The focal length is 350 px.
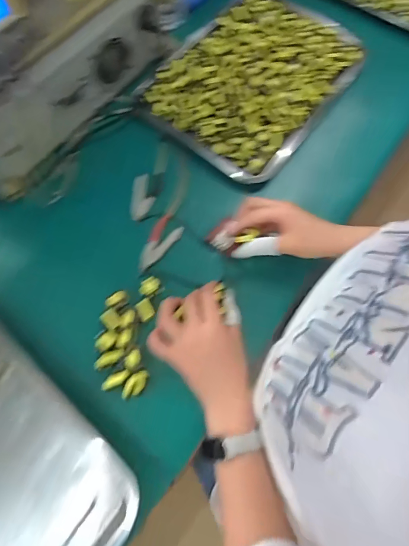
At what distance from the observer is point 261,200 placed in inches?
18.00

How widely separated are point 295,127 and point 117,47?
1.043 ft

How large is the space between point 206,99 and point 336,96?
0.232 m

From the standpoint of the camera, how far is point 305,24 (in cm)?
55.0

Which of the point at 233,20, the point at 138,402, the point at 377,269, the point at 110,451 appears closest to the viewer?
the point at 377,269

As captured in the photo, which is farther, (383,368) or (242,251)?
(242,251)

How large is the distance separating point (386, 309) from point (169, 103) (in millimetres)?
468

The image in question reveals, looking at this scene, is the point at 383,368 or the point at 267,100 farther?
the point at 267,100

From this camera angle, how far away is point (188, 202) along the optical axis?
54.9 cm

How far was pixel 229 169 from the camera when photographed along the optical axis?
52.6cm

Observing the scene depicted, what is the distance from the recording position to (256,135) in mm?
515

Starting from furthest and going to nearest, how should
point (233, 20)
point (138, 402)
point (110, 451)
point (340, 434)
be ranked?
point (233, 20) → point (138, 402) → point (110, 451) → point (340, 434)

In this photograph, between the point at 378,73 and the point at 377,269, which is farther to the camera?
the point at 378,73

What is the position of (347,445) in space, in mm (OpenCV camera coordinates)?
(82, 93, 225)

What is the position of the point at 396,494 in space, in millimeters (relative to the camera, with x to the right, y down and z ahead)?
(94, 102, 196)

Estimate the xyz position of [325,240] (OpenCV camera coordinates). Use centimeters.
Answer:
(15.0, -4.6, 43.0)

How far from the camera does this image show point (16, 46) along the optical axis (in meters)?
0.395

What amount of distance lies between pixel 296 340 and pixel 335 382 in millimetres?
58

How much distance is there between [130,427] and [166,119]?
0.448m

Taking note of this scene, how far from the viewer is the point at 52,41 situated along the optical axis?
43.4cm

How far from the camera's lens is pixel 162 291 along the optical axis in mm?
500

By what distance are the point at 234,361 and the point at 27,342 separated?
27.9 cm

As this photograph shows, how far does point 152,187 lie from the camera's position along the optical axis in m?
0.541
